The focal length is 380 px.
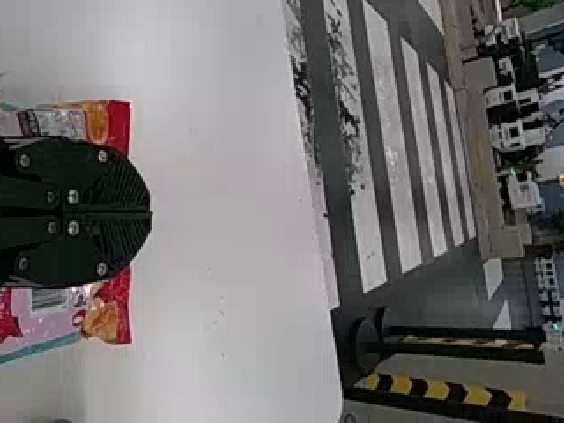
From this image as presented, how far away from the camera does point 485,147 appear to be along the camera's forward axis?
6.789m

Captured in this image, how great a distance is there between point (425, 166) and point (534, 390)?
96.59 inches

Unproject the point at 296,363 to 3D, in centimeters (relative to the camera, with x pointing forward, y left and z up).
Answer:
(48.1, -1.8, -19.1)

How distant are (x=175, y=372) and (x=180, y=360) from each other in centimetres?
1.1

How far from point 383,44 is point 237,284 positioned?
3.482 meters

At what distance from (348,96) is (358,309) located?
1.408m

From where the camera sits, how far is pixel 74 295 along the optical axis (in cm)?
22.1

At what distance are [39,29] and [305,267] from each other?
0.392 m

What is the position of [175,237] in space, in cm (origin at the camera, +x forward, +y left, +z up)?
(35.6, 10.0, -2.4)

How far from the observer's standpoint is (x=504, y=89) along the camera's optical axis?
7890mm

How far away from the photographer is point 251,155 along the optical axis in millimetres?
465

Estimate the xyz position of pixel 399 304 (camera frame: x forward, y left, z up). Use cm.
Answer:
(288.3, -86.9, -69.0)

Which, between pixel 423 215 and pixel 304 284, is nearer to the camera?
pixel 304 284

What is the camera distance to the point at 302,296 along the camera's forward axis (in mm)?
510

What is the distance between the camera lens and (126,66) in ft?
1.106

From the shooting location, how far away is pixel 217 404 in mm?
370

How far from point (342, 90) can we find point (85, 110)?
2.476 meters

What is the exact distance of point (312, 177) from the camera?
82.17 inches

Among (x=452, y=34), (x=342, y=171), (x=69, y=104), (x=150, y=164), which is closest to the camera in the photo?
(x=69, y=104)

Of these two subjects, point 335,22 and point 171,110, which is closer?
point 171,110

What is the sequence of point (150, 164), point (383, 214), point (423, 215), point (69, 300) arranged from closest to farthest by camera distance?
point (69, 300)
point (150, 164)
point (383, 214)
point (423, 215)

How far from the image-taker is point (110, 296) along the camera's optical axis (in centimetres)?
26.2

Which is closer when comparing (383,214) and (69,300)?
(69,300)
